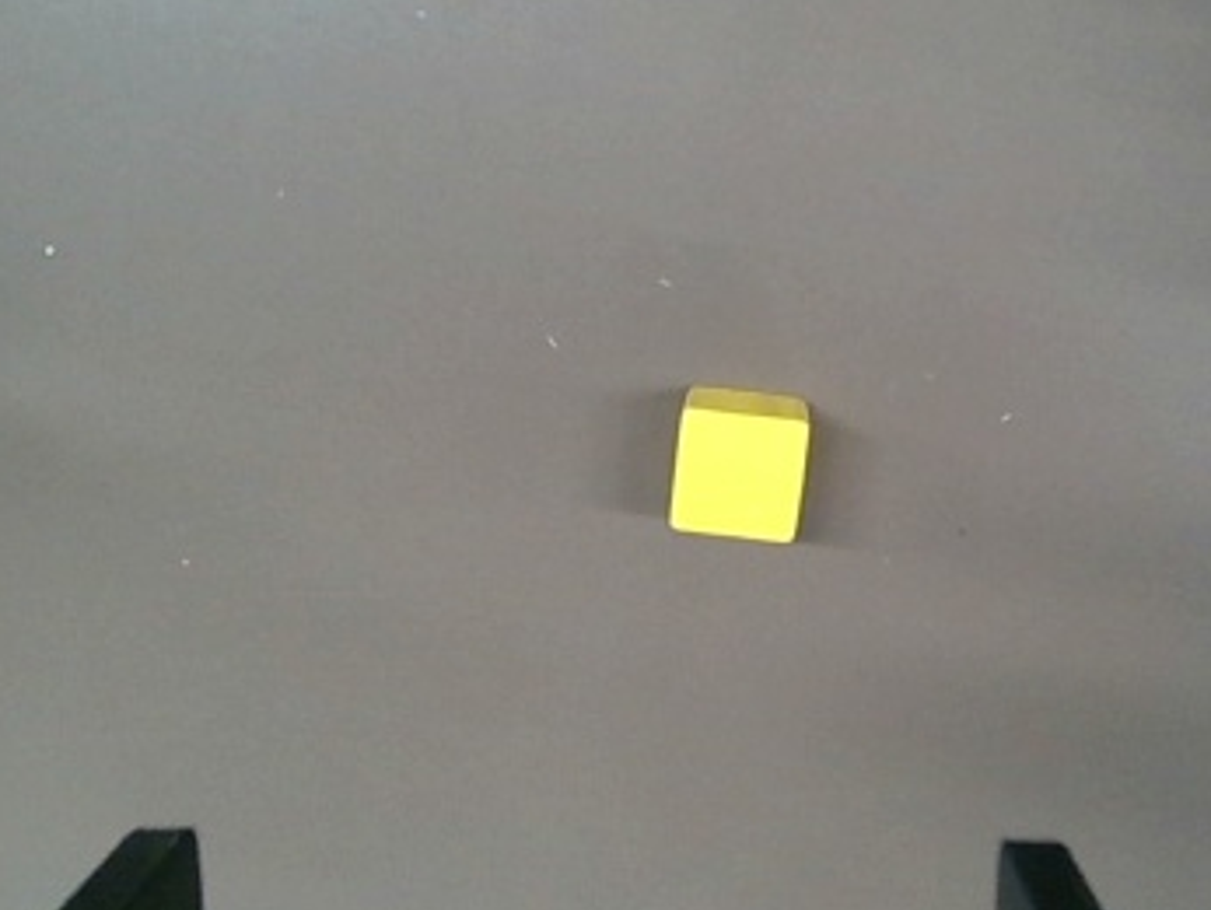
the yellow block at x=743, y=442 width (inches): 2.0
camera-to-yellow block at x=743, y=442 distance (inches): 20.7
